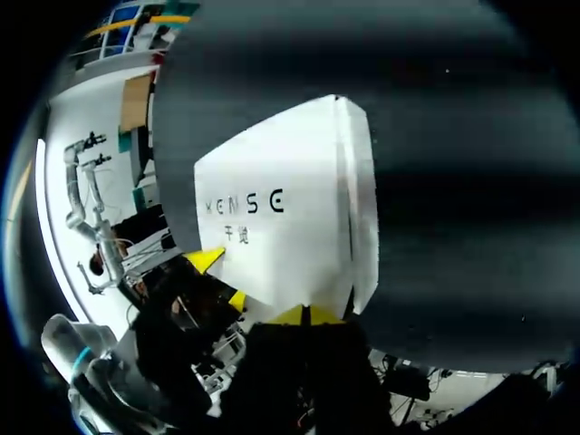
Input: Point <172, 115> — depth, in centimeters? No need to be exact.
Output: 30
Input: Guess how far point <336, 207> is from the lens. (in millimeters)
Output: 97
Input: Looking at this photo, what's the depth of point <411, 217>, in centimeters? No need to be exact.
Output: 12
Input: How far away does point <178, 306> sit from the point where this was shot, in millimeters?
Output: 1706
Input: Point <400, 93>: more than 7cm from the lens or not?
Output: yes
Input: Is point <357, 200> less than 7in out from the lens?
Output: yes
